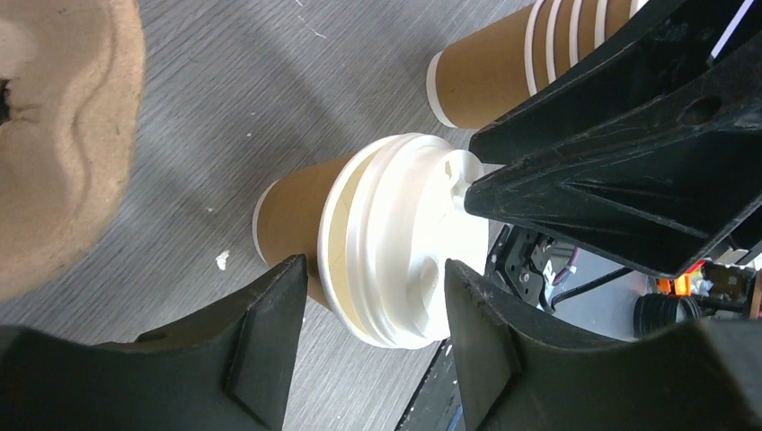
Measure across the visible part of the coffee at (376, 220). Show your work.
Real size ≈ 7.4 cm
Edges: (332, 311), (420, 134)
Apparent size = √((420 - 332)² + (311 - 134)²) = 198 px
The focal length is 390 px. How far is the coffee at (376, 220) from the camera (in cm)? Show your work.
Distance = focal length × real size / apparent size = 390 × 7.4 / 198 = 14.6 cm
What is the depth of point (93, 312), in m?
0.166
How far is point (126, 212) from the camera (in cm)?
17.2
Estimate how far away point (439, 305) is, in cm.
14.8
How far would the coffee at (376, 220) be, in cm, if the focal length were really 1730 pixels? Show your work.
Distance = focal length × real size / apparent size = 1730 × 7.4 / 198 = 64.7 cm
